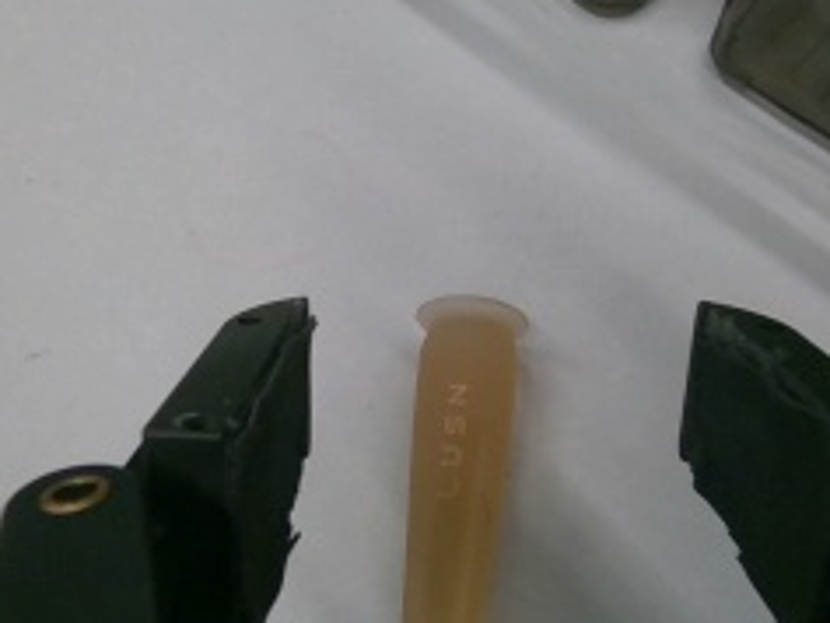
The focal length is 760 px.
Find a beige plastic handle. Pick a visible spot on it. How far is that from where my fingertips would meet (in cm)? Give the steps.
Where the fingertips would meet: at (483, 342), depth: about 11.2 cm
Beige plastic handle: at (467, 358), depth: about 13.3 cm
Ahead = object depth - fingertip depth = 13.3 - 11.2 = 2.1 cm
Right of the fingertips: about -0.1 cm
Down from the fingertips: about 0.4 cm
Total distance = sqrt(ahead^2 + right^2 + down^2) = sqrt(2.1^2 + (-0.1)^2 + 0.4^2) = 2.1 cm
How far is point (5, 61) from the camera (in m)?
0.20
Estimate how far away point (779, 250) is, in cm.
15.5
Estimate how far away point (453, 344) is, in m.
0.14
